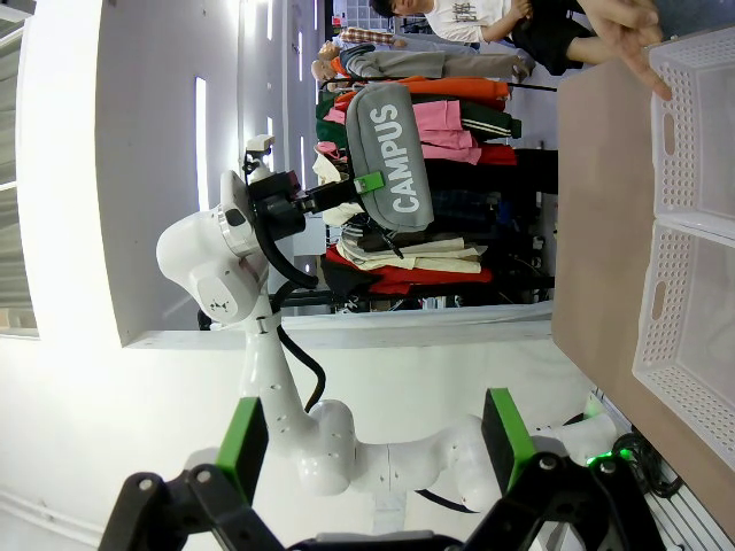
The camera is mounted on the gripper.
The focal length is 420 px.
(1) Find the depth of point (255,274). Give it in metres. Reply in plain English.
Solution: Point (255,274) sits 0.620 metres from the camera.
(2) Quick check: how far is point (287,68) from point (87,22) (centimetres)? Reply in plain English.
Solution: Point (287,68) and point (87,22) are 442.4 centimetres apart.
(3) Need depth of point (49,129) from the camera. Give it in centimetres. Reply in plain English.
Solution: The estimated depth of point (49,129) from the camera is 157.9 centimetres.
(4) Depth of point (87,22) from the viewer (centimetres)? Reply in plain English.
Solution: Point (87,22) appears at a camera distance of 147.1 centimetres.
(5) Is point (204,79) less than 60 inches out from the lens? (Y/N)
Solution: N
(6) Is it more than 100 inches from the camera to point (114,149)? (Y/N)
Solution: N
